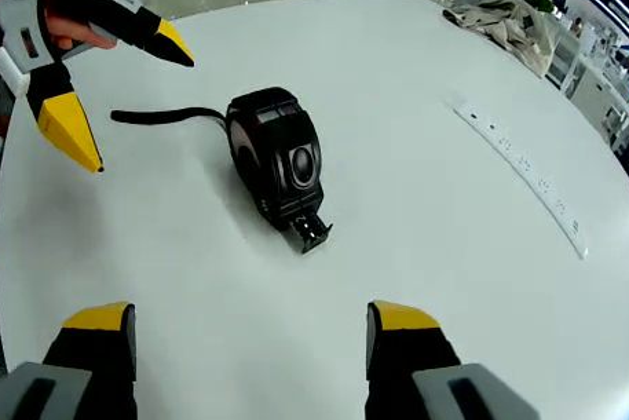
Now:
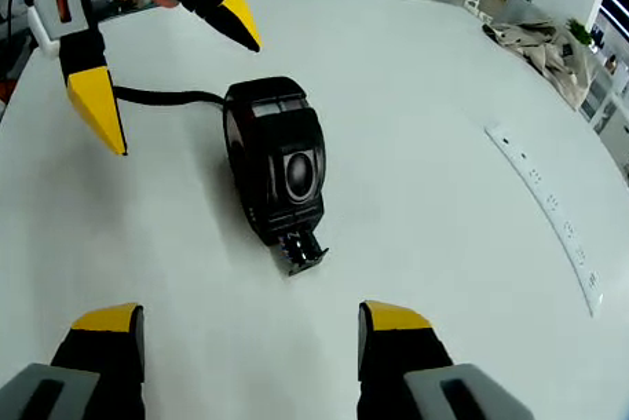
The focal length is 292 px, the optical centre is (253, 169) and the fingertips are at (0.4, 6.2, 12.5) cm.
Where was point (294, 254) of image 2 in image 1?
[304, 233]
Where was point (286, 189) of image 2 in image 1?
[294, 178]
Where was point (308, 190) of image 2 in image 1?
[311, 177]
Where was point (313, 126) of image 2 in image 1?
[308, 124]
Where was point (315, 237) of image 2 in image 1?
[319, 217]
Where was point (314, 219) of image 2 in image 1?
[316, 202]
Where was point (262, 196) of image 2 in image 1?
[272, 188]
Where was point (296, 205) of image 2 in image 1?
[302, 191]
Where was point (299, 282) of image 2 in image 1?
[311, 259]
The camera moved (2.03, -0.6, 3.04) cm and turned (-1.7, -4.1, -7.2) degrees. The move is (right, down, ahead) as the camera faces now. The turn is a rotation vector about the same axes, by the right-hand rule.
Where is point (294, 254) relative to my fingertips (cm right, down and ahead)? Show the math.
In image 1: (304, 233)
Lens distortion: small
Without the rotation = (304, 233) rotated by (1.7, 4.1, 7.2) degrees = (317, 232)
Shift in x = 317 - 294 = 23 px
Pixels from centre = 317 - 253 = 64 px
Depth = (focal length * move right - pixels from centre * move ahead) / shift = (292 * 2.03 - 64 * 3.04) / 23 = (592.76 - 194.56) / 23 = 398.2 / 23 = 17.3 cm
Right of the camera ≈ 2.6 cm
Down from the camera ≈ 5.2 cm
From the fingertips = (right, down, depth) - fingertips = (2.6, 5.2, 17.3) - (0.4, 6.2, 12.5) = (2.2, -1.0, 4.8) cm
Between the fingers? no
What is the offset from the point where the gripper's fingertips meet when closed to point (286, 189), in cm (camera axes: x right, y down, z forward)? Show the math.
In image 1: (294, 178)
Lens distortion: small
Without the rotation = (294, 178) rotated by (1.7, 4.1, 7.2) degrees = (315, 176)
Shift in x = 315 - 286 = 29 px
Pixels from centre = 315 - 253 = 62 px
Depth = (focal length * move right - pixels from centre * move ahead) / shift = (292 * 2.03 - 62 * 3.04) / 29 = (592.76 - 188.48) / 29 = 404.28 / 29 = 13.9 cm
Right of the camera = (x - centre x) * depth / focal length = (286 - 253) * 13.9 / 292 = 1.6 cm
Down from the camera = (y - centre y) * depth / focal length = (189 - 169) * 13.9 / 292 = 1.0 cm
From the fingertips = (right, down, depth) - fingertips = (1.6, 1.0, 13.9) - (0.4, 6.2, 12.5) = (1.2, -5.2, 1.4) cm
Between the fingers? no
